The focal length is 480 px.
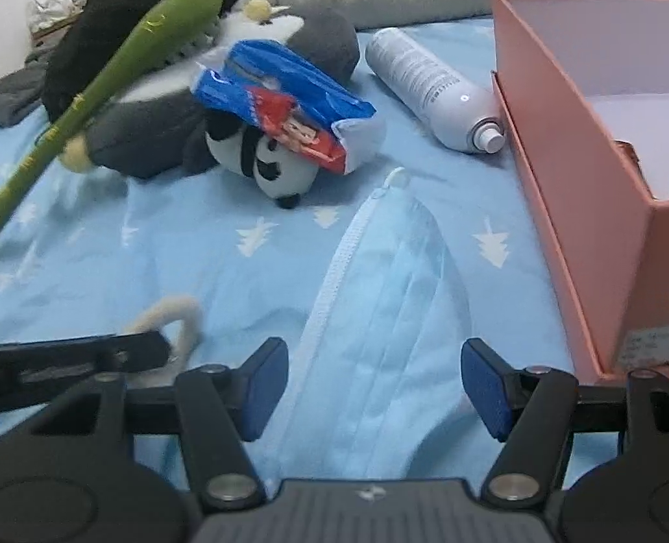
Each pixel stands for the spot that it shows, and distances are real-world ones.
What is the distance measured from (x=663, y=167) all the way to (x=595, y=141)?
219mm

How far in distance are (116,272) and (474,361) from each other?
1.027 feet

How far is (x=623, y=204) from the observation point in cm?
14.0

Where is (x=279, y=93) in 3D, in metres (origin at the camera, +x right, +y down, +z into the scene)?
(-0.044, -0.136, 0.352)

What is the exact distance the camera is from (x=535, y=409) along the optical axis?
0.254 feet

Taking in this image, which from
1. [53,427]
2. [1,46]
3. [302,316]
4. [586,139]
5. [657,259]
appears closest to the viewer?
[53,427]

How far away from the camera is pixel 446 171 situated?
36.0 cm

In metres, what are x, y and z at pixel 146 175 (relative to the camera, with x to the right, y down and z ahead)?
(-0.181, -0.089, 0.432)

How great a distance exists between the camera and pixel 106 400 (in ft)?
0.261

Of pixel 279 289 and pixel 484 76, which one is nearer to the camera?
pixel 279 289

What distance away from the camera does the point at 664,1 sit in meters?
0.322

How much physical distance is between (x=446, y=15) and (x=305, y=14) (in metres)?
0.265

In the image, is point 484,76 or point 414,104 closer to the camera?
point 414,104

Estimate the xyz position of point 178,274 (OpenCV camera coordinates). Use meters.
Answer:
(-0.112, 0.003, 0.335)

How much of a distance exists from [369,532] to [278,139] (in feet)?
1.046

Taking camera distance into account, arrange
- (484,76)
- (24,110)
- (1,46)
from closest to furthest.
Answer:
(484,76), (24,110), (1,46)

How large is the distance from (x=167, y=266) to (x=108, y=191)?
166 millimetres

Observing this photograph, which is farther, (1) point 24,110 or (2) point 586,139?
(1) point 24,110

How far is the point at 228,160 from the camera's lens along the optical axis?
1.262ft

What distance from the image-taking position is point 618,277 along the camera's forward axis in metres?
0.152

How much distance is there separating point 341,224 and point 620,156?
8.90 inches

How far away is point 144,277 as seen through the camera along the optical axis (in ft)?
1.107

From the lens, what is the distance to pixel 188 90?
409 mm
